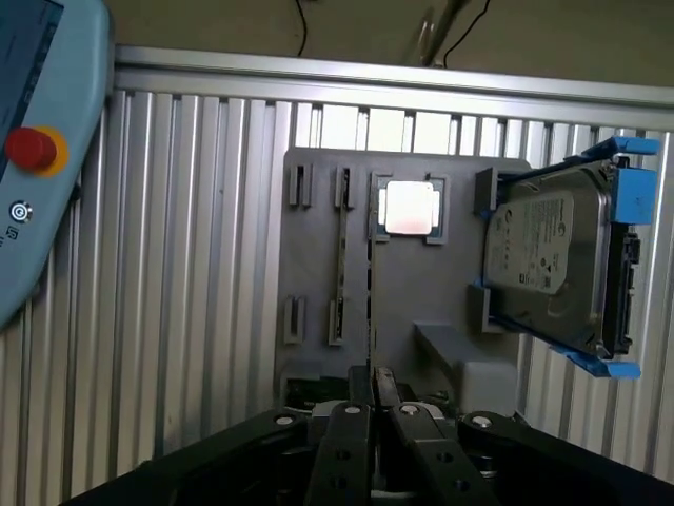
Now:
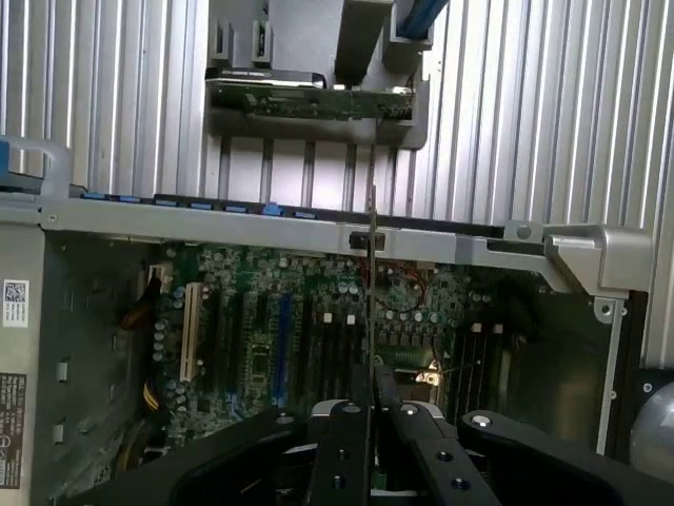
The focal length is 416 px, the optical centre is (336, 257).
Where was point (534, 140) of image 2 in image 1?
[633, 398]
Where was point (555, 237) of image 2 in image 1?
out of view
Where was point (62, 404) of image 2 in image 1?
out of view
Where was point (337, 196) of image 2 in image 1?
hidden
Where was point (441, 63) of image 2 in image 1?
hidden
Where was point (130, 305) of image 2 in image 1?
out of view
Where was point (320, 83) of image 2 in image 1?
hidden
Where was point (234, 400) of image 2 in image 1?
out of view
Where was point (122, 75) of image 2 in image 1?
[189, 339]
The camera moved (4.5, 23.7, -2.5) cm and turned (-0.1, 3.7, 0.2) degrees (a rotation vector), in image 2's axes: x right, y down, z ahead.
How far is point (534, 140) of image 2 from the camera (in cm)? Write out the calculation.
Same point in image 1: (633, 398)
Lens distortion: small
Corrected for the turn = (633, 398) rotated by (0.1, -3.7, -0.2) degrees = (594, 390)
Shift in y = 390 - 140 = 250 px
Pixels from centre = 390 - 257 = 133 px
Depth = (focal length * move down - pixels from centre * move ahead) / shift = (416 * 23.7 - 133 * (-2.5)) / 250 = (9859.2 - (-332.5)) / 250 = 10191.7 / 250 = 40.8 cm
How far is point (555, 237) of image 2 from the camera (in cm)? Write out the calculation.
Same point in image 1: out of view, so can't triangulate
Estimated depth ~ 24.6 cm
